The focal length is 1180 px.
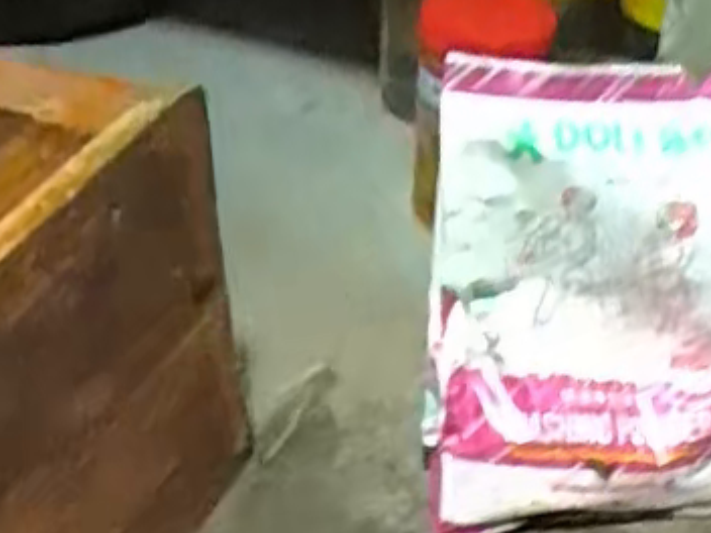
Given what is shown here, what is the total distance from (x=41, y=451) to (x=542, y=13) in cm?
44.0

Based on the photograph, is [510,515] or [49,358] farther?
[510,515]

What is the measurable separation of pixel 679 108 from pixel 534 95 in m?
0.064

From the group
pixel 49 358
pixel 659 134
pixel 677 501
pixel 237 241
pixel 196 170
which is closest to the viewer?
pixel 49 358

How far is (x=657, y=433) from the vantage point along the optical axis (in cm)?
55.4

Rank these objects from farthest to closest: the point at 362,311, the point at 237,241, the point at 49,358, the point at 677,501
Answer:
1. the point at 237,241
2. the point at 362,311
3. the point at 677,501
4. the point at 49,358

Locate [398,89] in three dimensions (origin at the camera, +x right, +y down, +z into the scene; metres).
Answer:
(0.032, -0.129, 0.867)

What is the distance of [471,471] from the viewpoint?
1.842ft

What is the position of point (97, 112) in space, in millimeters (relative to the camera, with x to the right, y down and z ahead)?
(-101, -61, 463)

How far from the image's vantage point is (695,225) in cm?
52.5

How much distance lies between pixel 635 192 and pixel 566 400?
10.3cm

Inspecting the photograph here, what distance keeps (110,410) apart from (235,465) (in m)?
0.130

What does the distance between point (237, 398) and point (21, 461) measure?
173mm

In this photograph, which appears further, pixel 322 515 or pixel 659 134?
pixel 322 515

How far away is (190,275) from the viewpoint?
1.660 ft

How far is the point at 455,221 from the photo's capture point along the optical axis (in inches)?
20.68

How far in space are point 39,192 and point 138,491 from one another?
0.564 ft

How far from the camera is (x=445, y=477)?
56.5 cm

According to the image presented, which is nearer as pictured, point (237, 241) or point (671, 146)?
point (671, 146)

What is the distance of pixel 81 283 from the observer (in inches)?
16.64

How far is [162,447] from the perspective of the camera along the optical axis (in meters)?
0.528

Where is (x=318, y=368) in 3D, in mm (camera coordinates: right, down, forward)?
(-21, 58, 667)

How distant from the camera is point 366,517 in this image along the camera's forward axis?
23.51 inches
